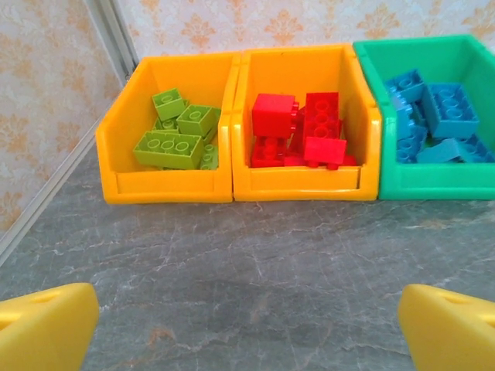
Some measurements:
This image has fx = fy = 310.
Determine whether the gripper is lined up with the lime green lego seen at (x=160, y=150) to a tolerance of 5 centimetres. Write 1 for yes and 0 for no.

0

Give me the side offset to the red lego seen at (x=274, y=110), measured from the fingertips.

Right 2.5 centimetres

What's the image-vertical offset of the red lego seen at (x=274, y=110) from the gripper's line in the wrist camera?

Up 1.1 centimetres

